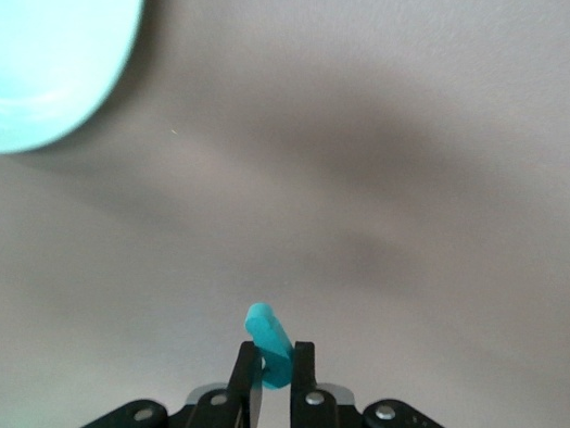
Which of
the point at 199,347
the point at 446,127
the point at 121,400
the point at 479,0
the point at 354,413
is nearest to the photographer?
the point at 354,413

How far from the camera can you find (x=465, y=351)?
0.811 feet

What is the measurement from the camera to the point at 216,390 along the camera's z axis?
12.2cm

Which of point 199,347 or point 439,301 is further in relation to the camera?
point 199,347

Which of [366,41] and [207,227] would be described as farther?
[207,227]

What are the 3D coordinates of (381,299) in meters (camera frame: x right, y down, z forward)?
(0.056, 0.049, 0.241)

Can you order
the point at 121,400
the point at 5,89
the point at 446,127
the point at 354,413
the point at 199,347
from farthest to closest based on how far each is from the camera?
the point at 121,400 > the point at 199,347 > the point at 5,89 > the point at 446,127 > the point at 354,413

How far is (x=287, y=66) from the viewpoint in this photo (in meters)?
0.196

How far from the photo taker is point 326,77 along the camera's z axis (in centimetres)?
19.5

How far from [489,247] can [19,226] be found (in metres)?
0.274

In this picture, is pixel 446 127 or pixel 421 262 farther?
pixel 421 262

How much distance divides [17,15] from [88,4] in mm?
38

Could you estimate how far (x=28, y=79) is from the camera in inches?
8.33

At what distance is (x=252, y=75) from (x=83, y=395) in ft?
0.889

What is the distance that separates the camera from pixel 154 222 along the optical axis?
24.5 cm

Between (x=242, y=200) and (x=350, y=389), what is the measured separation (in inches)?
5.73

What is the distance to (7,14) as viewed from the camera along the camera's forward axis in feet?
0.664

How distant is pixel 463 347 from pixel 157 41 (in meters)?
0.236

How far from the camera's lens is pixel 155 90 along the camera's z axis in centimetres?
21.1

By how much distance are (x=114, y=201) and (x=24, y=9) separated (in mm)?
102

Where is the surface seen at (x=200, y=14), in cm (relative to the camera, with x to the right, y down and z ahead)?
(-3.9, -9.1, 19.2)

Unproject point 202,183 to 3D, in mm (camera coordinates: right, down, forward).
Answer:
(-44, -17, 229)

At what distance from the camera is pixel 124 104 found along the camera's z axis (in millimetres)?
217
